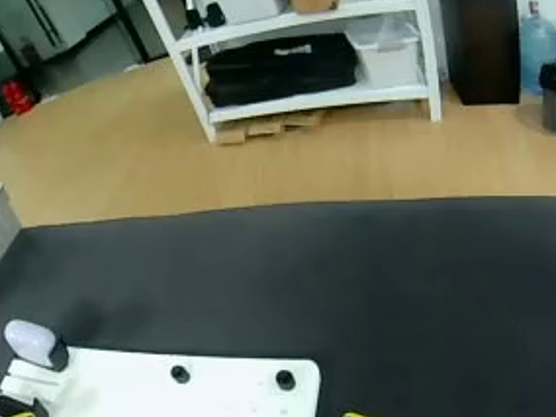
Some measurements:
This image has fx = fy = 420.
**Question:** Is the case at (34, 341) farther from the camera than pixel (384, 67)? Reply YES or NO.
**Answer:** NO

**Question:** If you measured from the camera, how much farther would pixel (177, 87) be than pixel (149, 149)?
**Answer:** roughly 0.62 meters

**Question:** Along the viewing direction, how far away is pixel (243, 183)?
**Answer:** roughly 1.77 meters

